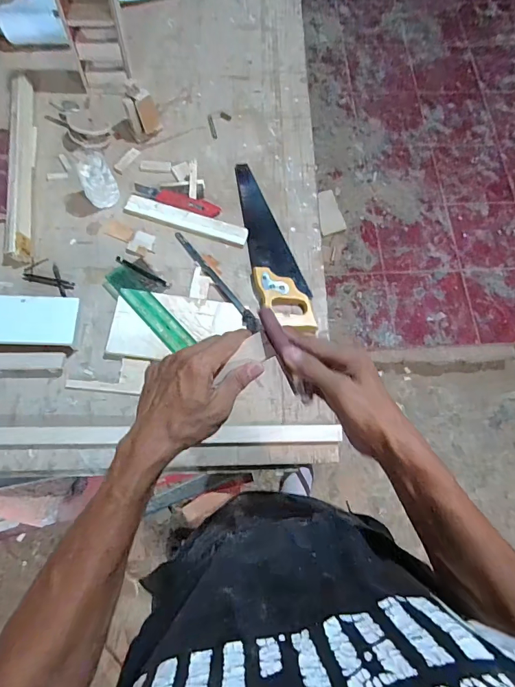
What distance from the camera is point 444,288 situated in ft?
4.971

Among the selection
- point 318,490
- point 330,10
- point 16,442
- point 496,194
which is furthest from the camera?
point 330,10

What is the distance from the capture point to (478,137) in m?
1.796

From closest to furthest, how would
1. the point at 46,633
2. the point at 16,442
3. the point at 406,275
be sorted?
the point at 46,633, the point at 16,442, the point at 406,275

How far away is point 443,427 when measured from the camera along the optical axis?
1.412 m

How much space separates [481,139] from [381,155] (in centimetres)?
47.8

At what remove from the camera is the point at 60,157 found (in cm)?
87.8

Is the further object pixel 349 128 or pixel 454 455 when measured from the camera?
pixel 349 128

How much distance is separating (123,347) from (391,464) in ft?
1.792

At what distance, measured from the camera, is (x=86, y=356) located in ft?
2.419

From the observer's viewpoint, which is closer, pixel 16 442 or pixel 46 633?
pixel 46 633

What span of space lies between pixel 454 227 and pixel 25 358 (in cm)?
161.0

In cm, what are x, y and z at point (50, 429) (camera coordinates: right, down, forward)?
(-36.2, 15.0, 69.8)

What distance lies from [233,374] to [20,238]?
638 millimetres

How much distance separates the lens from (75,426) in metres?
0.705

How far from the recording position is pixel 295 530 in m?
0.377

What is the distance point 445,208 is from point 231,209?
1.193 m

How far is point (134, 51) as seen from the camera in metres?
0.999

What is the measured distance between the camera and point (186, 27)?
105.5 cm

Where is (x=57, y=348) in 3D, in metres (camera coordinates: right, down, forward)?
(-0.366, 0.009, 0.730)

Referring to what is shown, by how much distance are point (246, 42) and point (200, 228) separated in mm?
589

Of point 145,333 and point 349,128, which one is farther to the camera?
point 349,128

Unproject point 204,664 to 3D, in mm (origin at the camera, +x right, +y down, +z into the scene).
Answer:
(-31, 189, 236)
